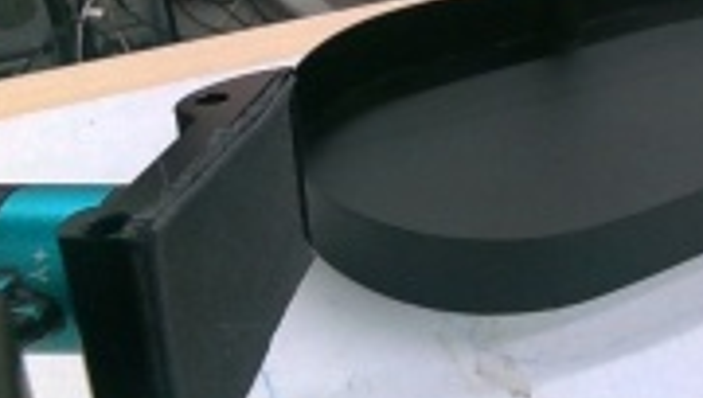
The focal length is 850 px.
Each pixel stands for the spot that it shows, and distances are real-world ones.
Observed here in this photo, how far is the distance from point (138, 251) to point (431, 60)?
0.30 meters

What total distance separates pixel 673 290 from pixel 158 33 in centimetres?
153.3

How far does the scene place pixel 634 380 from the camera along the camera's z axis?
23.3 cm

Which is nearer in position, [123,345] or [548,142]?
[123,345]

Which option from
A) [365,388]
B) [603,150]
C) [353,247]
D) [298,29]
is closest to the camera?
[365,388]

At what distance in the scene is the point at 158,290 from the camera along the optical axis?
2.99 inches

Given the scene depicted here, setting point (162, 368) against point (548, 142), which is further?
point (548, 142)

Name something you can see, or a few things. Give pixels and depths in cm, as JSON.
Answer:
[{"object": "black oval tray", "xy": [619, 154], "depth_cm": 31.1}]

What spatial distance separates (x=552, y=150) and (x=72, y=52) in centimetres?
131.5

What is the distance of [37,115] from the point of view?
37.6 cm

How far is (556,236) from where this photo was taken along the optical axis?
0.24 metres

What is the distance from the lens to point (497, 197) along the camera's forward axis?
29.9 cm

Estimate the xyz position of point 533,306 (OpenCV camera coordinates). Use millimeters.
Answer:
(55, 33, 255)

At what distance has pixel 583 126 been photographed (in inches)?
12.86

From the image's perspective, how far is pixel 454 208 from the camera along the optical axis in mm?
298

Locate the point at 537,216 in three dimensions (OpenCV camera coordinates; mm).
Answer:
(64, 6, 289)

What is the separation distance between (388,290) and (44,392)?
0.318ft

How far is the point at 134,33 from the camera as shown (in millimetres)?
1663
